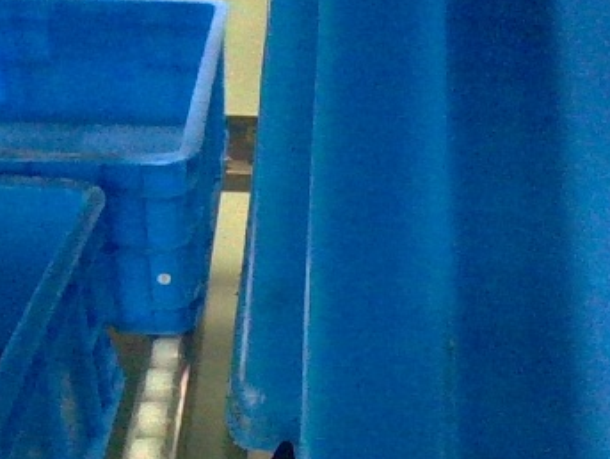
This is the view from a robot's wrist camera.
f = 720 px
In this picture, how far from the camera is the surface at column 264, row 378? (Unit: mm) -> Looks like 100 millimeters.
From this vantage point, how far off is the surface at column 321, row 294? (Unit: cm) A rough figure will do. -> I'd estimate 8 centimeters.
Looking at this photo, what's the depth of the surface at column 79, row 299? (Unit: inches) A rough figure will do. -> 16 inches, roughly.
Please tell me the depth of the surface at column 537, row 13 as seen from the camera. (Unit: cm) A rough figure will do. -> It's about 30 centimeters away.
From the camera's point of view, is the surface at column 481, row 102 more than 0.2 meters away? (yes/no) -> yes
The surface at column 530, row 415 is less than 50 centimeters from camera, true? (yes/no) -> yes
